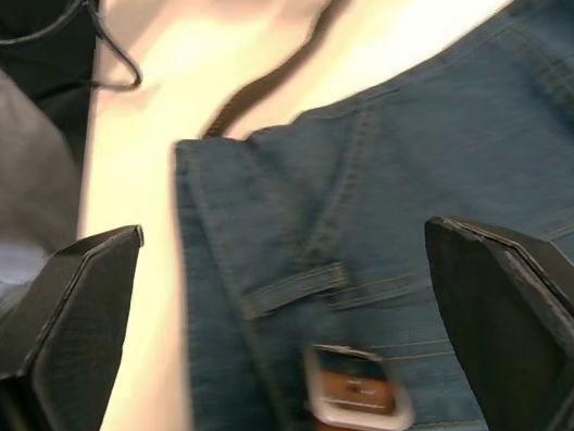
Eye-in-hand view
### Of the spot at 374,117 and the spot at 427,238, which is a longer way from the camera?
The spot at 374,117 is more distant.

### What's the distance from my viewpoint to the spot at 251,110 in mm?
It's 308 millimetres away.

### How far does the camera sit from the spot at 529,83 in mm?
The spot at 529,83 sits about 278 millimetres away.

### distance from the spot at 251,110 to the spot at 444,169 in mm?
Straight line: 140 millimetres.

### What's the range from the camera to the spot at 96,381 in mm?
The depth is 72 millimetres.

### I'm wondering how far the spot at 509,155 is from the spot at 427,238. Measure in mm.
Best guess: 186 millimetres.

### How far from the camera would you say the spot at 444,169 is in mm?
About 253 millimetres from the camera.

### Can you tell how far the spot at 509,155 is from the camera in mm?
About 253 millimetres.

